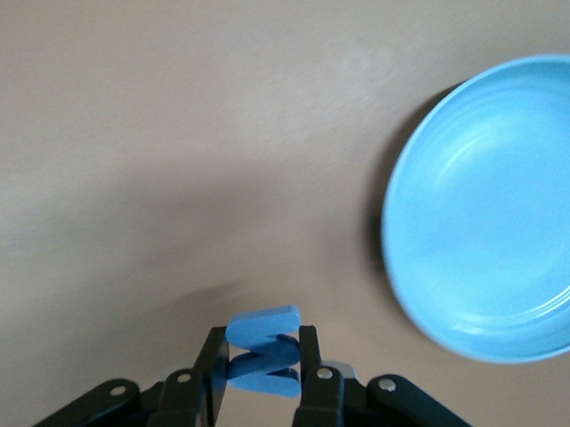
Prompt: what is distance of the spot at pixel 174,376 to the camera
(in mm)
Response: 117 mm.

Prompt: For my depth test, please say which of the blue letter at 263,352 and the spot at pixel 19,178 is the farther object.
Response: The spot at pixel 19,178.

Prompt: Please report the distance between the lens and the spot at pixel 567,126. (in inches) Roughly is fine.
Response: 9 in.

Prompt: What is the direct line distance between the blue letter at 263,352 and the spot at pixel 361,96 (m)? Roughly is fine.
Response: 0.16 m.

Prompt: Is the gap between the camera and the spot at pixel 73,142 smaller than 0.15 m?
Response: No.

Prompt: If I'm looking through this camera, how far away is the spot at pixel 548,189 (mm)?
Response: 244 mm.

